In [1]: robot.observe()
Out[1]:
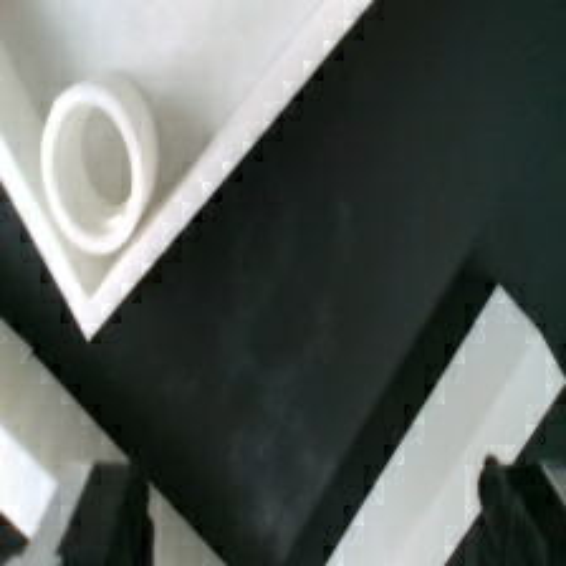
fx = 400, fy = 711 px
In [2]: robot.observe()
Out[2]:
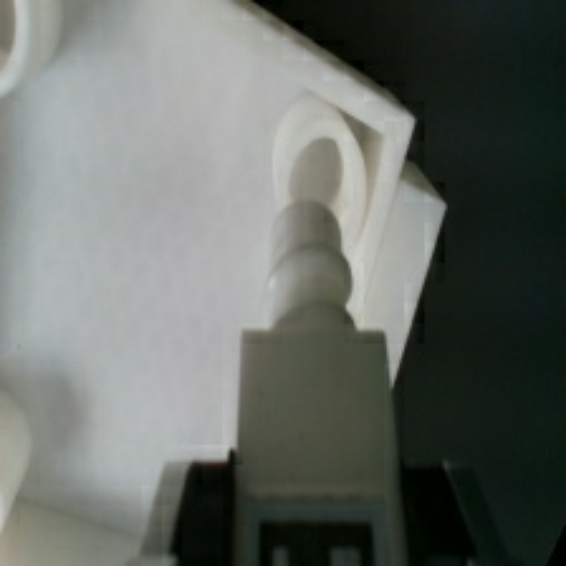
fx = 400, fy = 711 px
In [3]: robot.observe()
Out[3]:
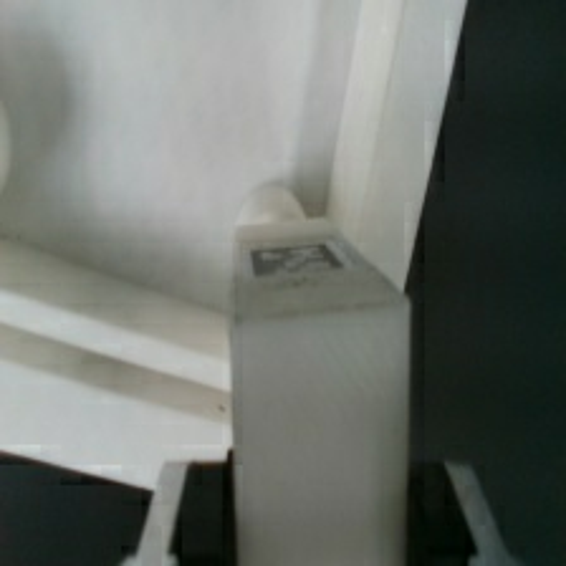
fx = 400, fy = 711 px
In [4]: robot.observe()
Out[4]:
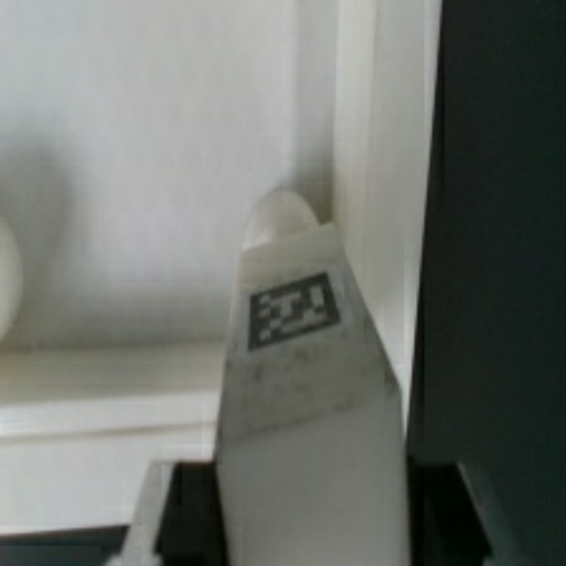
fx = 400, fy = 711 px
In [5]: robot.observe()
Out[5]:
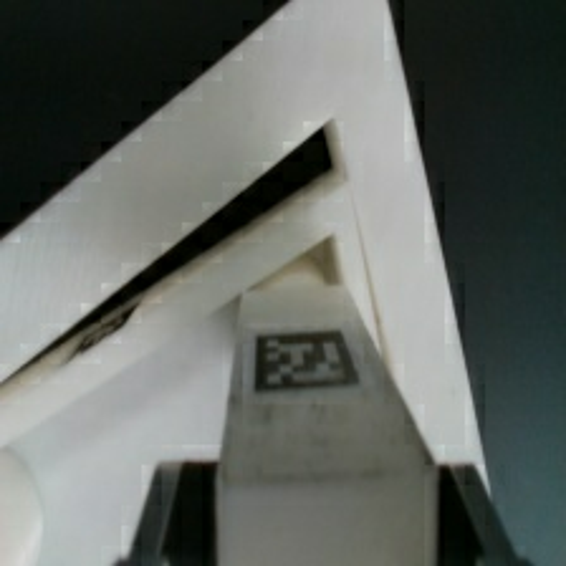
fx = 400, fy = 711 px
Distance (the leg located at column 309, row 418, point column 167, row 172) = 6 centimetres
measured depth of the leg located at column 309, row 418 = 7 centimetres
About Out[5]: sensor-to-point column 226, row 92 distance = 11 centimetres
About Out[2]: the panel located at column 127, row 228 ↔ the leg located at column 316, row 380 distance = 12 centimetres
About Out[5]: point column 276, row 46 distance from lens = 11 centimetres
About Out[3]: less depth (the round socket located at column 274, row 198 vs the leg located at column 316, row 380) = the leg
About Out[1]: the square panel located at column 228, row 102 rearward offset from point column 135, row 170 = 2 centimetres
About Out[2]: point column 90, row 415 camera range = 19 centimetres
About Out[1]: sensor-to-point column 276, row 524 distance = 20 centimetres
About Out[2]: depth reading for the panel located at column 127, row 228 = 17 centimetres
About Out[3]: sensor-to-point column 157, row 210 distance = 15 centimetres
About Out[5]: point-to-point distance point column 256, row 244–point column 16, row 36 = 9 centimetres
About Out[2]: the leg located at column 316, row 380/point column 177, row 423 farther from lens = point column 177, row 423
